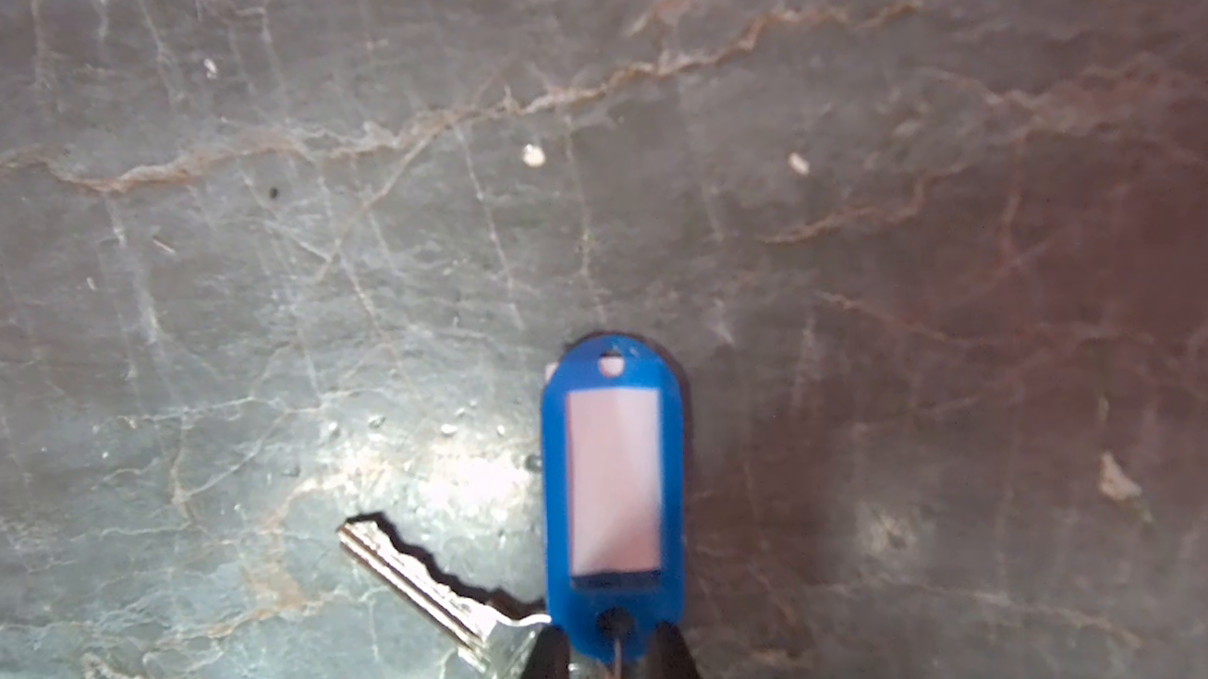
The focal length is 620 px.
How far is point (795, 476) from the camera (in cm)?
9.6
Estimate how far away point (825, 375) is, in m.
0.092
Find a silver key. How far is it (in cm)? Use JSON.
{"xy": [495, 637], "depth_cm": 10.8}
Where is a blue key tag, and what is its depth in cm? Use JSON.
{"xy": [613, 399], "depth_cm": 9.5}
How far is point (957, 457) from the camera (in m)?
0.092
